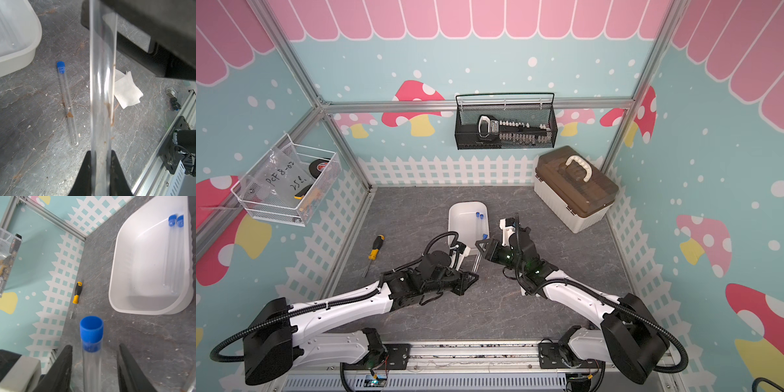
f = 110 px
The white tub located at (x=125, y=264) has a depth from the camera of 13 inches.
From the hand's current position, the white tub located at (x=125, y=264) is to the right.
